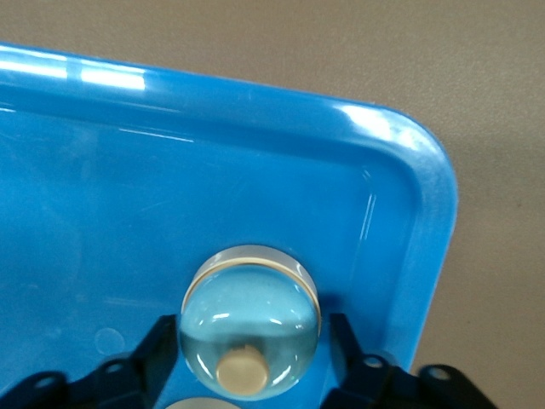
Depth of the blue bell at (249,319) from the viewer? ~0.123 m
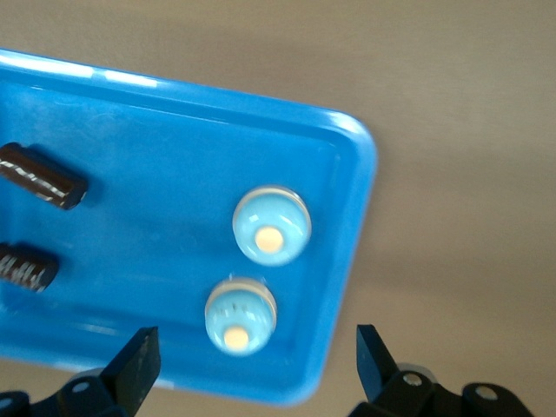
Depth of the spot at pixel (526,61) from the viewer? ~0.253 m
